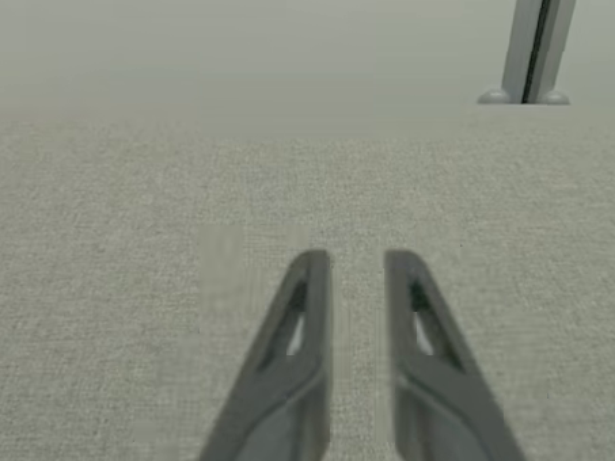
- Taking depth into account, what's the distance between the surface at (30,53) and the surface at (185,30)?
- 18.0 centimetres.
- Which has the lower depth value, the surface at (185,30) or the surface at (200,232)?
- The surface at (200,232).
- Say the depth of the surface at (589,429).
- 22.2 centimetres.
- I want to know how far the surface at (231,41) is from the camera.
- 76.8 centimetres.
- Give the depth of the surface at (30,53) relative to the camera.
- 78.2 centimetres.
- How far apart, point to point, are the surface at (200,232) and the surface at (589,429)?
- 19.1 centimetres.
